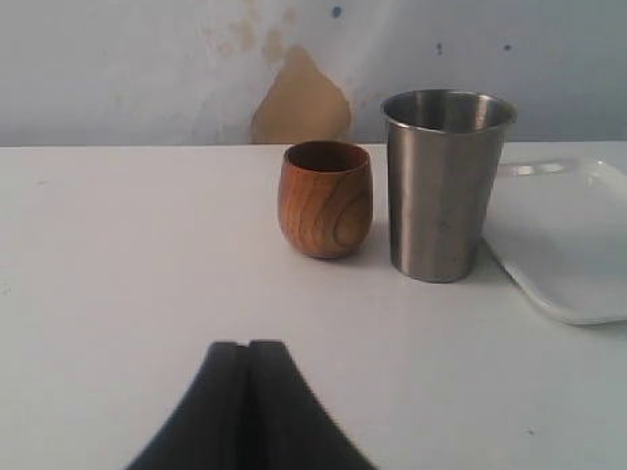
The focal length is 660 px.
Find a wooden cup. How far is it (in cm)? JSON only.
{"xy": [326, 197], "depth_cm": 47.4}
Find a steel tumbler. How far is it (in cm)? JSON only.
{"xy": [443, 184], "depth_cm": 43.3}
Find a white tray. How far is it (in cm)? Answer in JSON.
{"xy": [597, 245], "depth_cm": 50.9}
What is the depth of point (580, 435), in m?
0.345
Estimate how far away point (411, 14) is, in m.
0.692
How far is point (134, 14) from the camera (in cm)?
69.9
